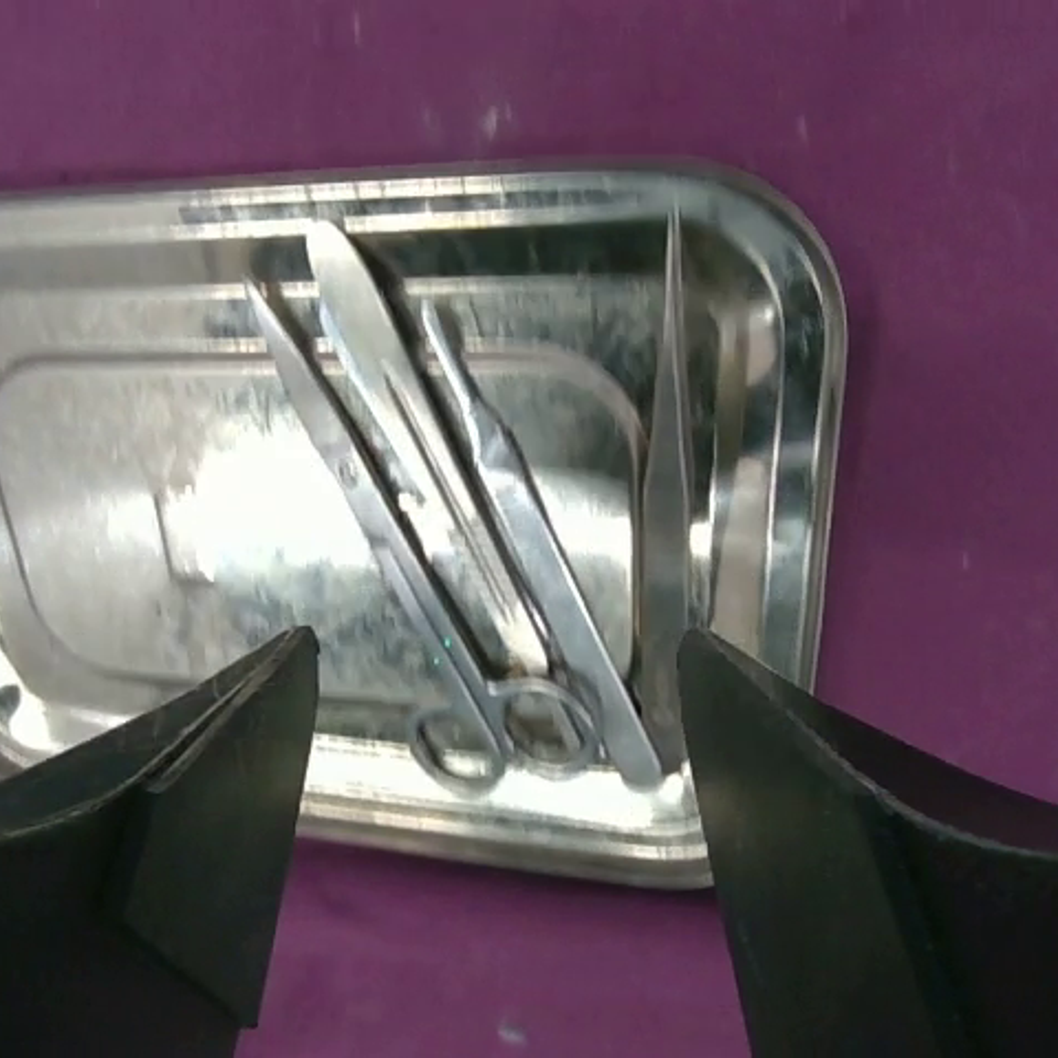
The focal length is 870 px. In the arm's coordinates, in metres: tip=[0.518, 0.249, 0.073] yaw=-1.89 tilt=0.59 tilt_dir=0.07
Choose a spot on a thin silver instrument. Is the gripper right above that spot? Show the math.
Thin silver instrument: at (578, 649)
Where the gripper would land: (554, 551)
Offset right in the image ≈ 0.006 m
Offset up in the image ≈ -0.023 m
Image right, in the arm's axes = (cos(yaw), sin(yaw)) = (cos(-1.89), sin(-1.89)) = (-0.314, -0.949)
Image up, in the arm's axes = (-sin(yaw), cos(yaw)) = (0.949, -0.314)
Move = offset right × image right + offset up × image up = 0.006 × (-0.314, -0.949) + (-0.023) × (0.949, -0.314) = (-0.024, 0.002) m
New position = tip + move = (0.518, 0.249) + (-0.024, 0.002) = (0.494, 0.251) m
Length of the move = √((-0.024)² + 0.002²) = 0.024 m
Lined up (within 0.02 m)? 0.024 ≥ 0.02, so no
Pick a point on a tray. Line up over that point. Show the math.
Tray: at (102, 508)
Where the gripper would land: (554, 551)
Offset right in the image ≈ -0.119 m
Offset up in the image ≈ 0.002 m
Image right, in the arm's axes = (cos(yaw), sin(yaw)) = (cos(-1.89), sin(-1.89)) = (-0.314, -0.949)
Image up, in the arm's axes = (-sin(yaw), cos(yaw)) = (0.949, -0.314)
Move = offset right × image right + offset up × image up = -0.119 × (-0.314, -0.949) + 0.002 × (0.949, -0.314) = (0.039, 0.112) m
New position = tip + move = (0.518, 0.249) + (0.039, 0.112) = (0.557, 0.361) m
Length of the move = √(0.039² + 0.112²) = 0.119 m
Lined up before the move (within 0.02 m)? 0.119 ≥ 0.02, so no
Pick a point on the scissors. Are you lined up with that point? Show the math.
Scissors: at (483, 704)
Where the gripper would land: (554, 551)
Offset right in the image ≈ -0.018 m
Offset up in the image ≈ -0.042 m
Image right, in the arm's axes = (cos(yaw), sin(yaw)) = (cos(-1.89), sin(-1.89)) = (-0.314, -0.949)
Image up, in the arm's axes = (-sin(yaw), cos(yaw)) = (0.949, -0.314)
Move = offset right × image right + offset up × image up = -0.018 × (-0.314, -0.949) + (-0.042) × (0.949, -0.314) = (-0.034, 0.030) m
New position = tip + move = (0.518, 0.249) + (-0.034, 0.030) = (0.484, 0.279) m
Length of the move = √((-0.034)² + 0.030²) = 0.045 m
Lined up (within 0.02 m)? 0.045 ≥ 0.02, so no
